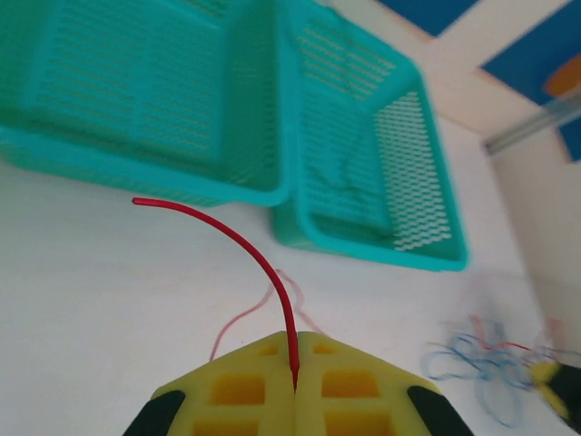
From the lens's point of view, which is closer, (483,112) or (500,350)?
(500,350)

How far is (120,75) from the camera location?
38.6cm

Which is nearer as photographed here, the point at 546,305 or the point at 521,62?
the point at 521,62

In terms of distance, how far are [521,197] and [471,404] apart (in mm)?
540

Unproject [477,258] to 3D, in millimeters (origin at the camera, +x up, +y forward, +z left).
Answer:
(-75, 653, -343)

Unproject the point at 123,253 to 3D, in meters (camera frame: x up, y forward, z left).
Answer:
(-0.033, 0.327, 0.154)

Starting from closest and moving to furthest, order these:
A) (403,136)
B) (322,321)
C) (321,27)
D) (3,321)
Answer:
(3,321) → (322,321) → (321,27) → (403,136)

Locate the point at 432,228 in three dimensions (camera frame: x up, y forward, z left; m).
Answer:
(-0.015, 0.482, -0.192)

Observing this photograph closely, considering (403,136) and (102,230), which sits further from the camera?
(403,136)

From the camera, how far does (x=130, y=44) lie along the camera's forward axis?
1.337 ft

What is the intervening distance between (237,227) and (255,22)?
10.30 inches

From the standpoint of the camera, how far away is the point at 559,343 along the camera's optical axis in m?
0.726

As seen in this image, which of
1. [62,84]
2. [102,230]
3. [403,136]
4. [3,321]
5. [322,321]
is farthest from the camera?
[403,136]

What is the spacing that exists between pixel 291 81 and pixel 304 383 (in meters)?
0.363

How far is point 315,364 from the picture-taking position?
0.073 m

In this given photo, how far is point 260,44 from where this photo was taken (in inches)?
16.57

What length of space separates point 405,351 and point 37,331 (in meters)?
0.411

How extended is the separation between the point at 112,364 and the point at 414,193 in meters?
0.425

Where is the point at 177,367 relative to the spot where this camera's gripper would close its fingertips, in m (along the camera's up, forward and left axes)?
(-0.099, 0.224, 0.103)

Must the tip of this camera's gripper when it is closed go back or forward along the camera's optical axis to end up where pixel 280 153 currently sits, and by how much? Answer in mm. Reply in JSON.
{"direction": "forward", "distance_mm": 243}

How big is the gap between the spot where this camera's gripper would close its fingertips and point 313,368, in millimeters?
23

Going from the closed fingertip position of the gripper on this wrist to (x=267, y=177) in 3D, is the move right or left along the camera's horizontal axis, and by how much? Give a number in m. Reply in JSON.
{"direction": "left", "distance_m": 0.024}

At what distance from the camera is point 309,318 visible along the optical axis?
41.1 centimetres

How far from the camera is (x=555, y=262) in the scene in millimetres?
756

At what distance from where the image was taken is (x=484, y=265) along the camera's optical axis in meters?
0.658

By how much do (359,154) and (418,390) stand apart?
0.524 m

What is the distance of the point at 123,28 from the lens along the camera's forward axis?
0.408 meters
